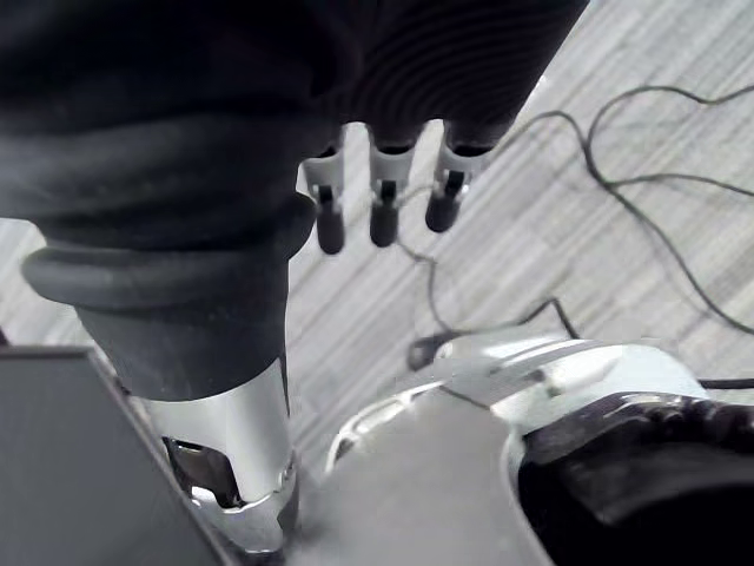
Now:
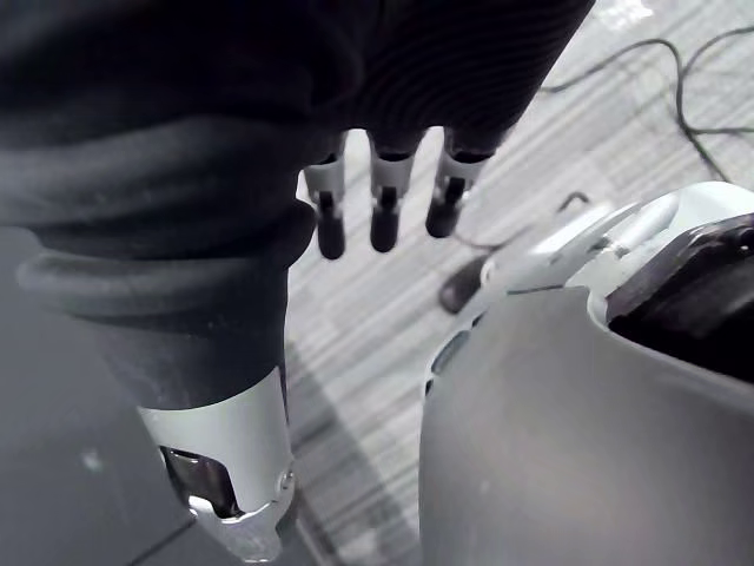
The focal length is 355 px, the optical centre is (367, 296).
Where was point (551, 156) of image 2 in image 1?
[485, 226]
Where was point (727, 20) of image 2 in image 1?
[623, 78]
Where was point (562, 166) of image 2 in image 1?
[497, 234]
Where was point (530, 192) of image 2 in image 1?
[473, 262]
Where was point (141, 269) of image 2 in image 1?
on the gripper
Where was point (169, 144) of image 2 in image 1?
on the gripper
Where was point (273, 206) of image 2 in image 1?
on the gripper
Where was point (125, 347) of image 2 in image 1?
on the gripper
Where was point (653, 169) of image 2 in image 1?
[581, 225]
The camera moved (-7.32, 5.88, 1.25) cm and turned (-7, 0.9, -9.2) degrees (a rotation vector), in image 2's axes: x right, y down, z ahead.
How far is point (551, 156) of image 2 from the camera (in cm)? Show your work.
Same point in image 1: (485, 226)
Lens distortion: small
Without the rotation = (485, 226) rotated by (7, -0.9, 9.2) degrees = (496, 200)
Parallax in x = 496 − 551 = -55 px
Pixels from centre = 496 − 367 = 129 px
Depth = (focal length × move right − pixels from centre × move ahead) ÷ parallax = (355 × (-7.32) − 129 × 1.25) ÷ (-55) = (-2598.6 − 161.25) ÷ (-55) = -2759.85 ÷ (-55) = 50.2 cm
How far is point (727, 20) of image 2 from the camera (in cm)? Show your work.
Same point in image 1: (623, 78)
Lens distortion: too large to triangulate
Depth by eye ≈ 43.7 cm
